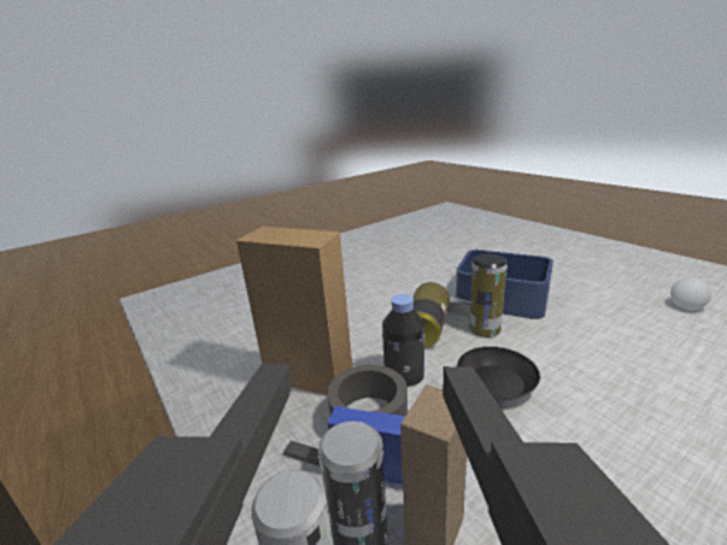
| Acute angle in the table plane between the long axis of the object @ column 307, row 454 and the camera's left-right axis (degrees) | 23 |
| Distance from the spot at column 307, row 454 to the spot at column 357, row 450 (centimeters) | 18.1 |
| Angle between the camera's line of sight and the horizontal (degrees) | 25 |
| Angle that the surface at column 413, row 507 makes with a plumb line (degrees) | 0 |
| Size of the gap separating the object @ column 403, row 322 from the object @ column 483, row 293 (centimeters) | 12.5 |
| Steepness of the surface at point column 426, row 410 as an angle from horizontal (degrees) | 0 |
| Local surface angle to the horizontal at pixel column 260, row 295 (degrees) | 90 |
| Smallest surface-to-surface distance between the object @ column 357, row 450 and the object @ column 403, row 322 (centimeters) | 20.0 |
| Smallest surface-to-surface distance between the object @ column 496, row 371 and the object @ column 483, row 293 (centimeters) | 5.5 |
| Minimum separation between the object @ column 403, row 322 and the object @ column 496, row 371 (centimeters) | 4.6 |
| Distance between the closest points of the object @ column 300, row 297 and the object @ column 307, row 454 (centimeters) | 9.2 |
